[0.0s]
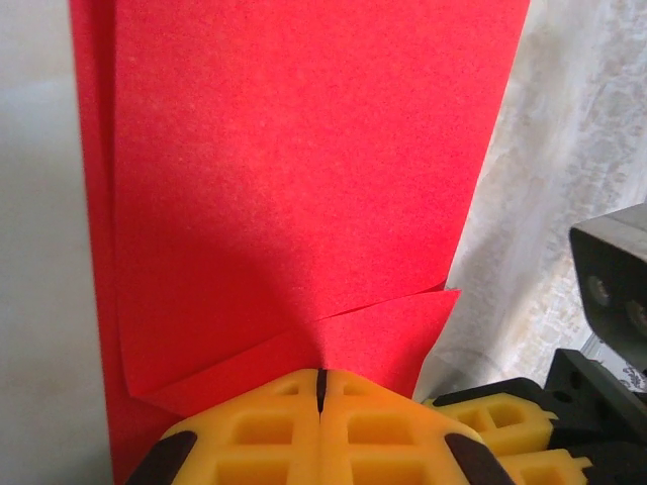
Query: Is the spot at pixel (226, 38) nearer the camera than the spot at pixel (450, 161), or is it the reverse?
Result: the spot at pixel (226, 38)
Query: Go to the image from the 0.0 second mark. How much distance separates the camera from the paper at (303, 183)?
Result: approx. 2.8 in
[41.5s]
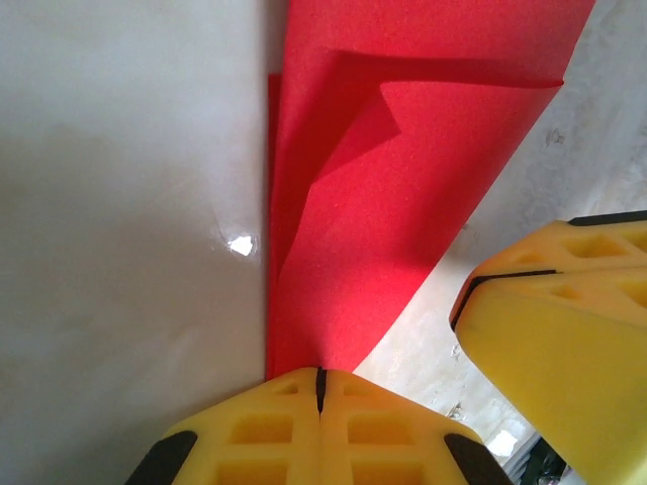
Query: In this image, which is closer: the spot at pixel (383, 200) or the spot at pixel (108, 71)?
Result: the spot at pixel (108, 71)
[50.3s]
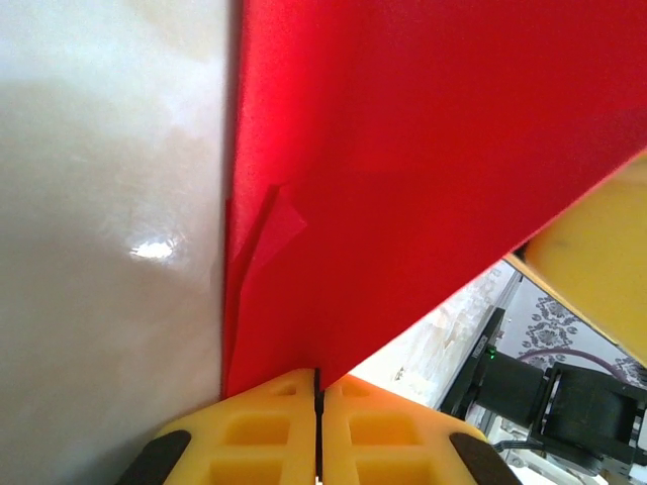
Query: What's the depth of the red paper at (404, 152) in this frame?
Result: approx. 2.6 in
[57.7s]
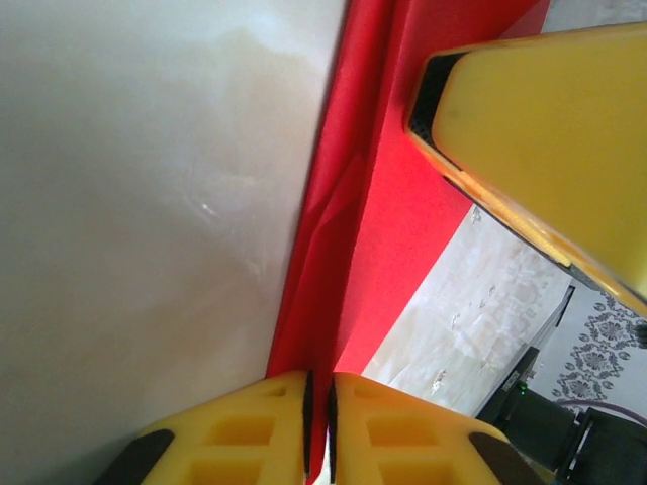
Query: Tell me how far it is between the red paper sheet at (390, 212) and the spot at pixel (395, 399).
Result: approx. 1.7 in
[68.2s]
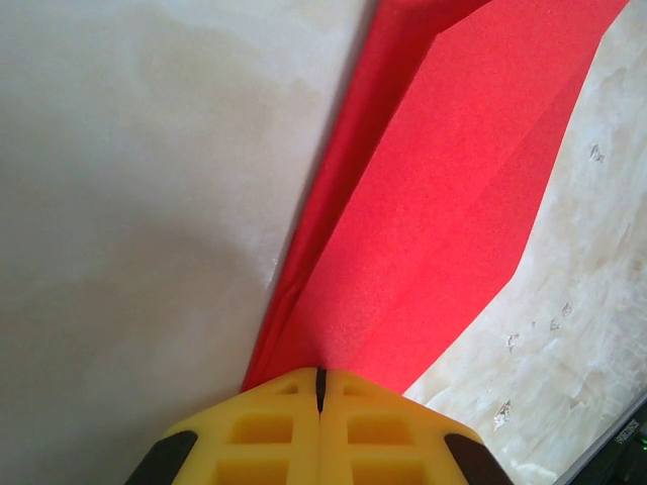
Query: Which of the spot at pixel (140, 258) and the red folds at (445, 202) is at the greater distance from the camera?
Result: the red folds at (445, 202)
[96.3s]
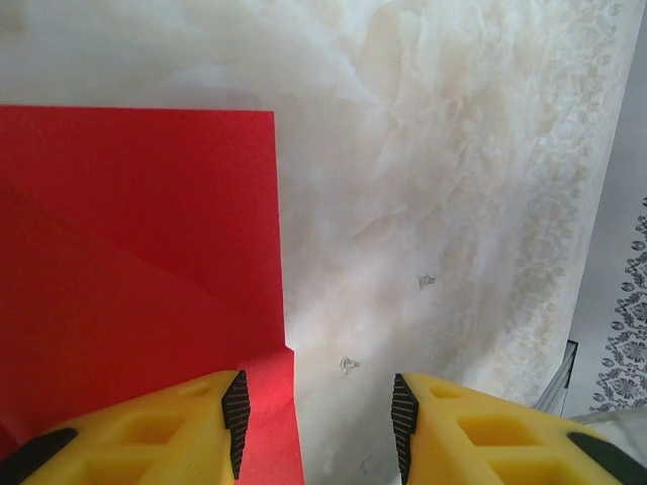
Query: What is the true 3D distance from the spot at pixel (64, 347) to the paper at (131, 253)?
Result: approx. 0.7 in
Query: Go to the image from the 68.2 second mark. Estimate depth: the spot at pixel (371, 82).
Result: approx. 3.0 in
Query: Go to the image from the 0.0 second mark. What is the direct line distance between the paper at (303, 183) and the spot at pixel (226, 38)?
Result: approx. 1.1 in
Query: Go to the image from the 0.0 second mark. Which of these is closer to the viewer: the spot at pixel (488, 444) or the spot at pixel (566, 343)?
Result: the spot at pixel (488, 444)
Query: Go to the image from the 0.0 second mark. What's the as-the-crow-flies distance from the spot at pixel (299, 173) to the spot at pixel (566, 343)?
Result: approx. 14.5 in
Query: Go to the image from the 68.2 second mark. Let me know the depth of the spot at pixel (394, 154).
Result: approx. 3.2 in
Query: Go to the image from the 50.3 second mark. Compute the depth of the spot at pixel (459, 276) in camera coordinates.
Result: approx. 2.6 in
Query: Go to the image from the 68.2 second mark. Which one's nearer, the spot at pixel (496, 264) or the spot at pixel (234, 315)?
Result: the spot at pixel (234, 315)
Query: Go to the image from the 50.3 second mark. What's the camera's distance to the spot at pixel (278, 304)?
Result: approx. 3.0 in
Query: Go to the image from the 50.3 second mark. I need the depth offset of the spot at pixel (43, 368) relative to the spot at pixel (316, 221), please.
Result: approx. -1.0 in
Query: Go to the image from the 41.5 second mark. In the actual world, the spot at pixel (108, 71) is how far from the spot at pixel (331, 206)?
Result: approx. 1.6 in
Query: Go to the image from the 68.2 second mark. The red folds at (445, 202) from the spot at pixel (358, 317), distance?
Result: approx. 1.4 in
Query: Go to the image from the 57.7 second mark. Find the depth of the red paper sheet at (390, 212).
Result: approx. 3.8 in
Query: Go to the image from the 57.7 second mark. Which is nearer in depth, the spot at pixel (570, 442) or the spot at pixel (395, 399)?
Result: the spot at pixel (395, 399)
